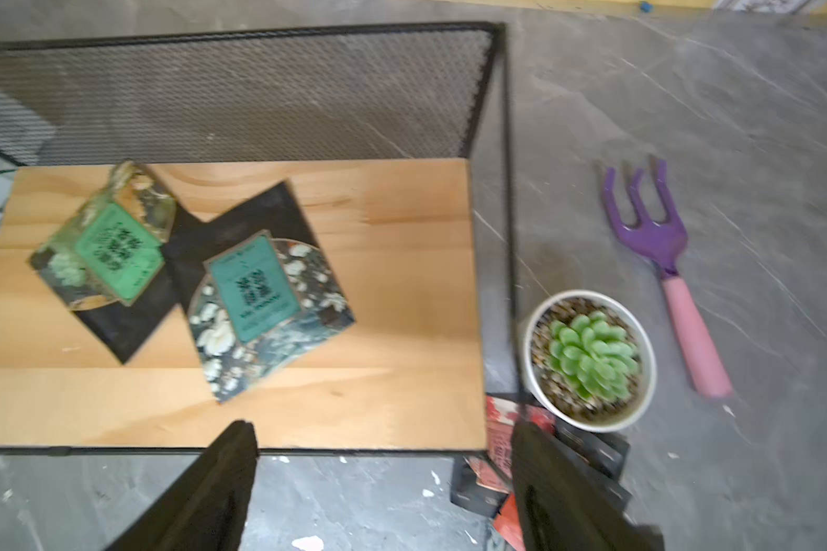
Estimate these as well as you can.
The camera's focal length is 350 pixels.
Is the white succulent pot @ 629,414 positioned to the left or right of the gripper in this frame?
Right
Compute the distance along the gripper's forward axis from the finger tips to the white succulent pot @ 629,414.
About 0.110 meters
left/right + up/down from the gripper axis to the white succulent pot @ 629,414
Right 0.177 meters, down 0.127 meters
